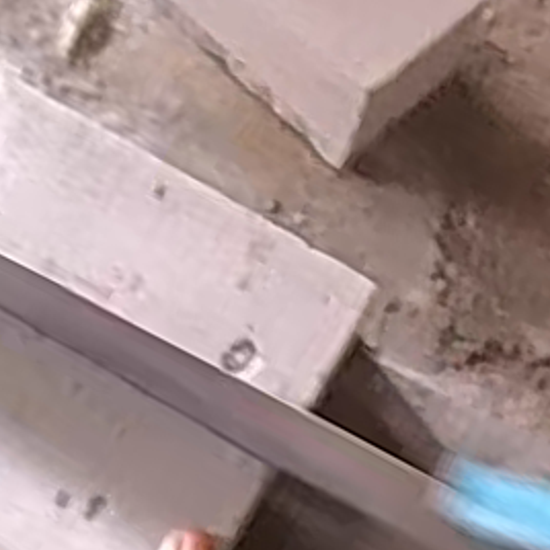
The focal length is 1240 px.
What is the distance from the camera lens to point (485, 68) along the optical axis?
2.146 feet

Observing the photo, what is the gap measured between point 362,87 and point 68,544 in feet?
0.775

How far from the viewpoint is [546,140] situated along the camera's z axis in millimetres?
644

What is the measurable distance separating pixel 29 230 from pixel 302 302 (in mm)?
122

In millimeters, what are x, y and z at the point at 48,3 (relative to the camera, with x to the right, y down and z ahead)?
(-122, -146, 654)

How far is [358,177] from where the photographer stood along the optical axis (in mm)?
626

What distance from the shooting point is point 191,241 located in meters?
0.537

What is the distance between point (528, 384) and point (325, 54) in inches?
7.23

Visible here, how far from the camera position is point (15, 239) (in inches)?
20.92

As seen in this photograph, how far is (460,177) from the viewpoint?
24.92 inches

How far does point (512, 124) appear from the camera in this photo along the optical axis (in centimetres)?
64.6

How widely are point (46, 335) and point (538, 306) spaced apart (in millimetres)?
245

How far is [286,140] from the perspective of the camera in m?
0.634

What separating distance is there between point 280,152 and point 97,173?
121 millimetres

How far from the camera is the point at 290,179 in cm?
62.7

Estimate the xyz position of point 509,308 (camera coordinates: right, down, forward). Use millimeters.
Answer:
(114, 16, 611)

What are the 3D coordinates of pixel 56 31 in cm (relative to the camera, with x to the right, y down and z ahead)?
(-11.6, -12.9, 64.7)

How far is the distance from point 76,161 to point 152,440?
0.421 ft
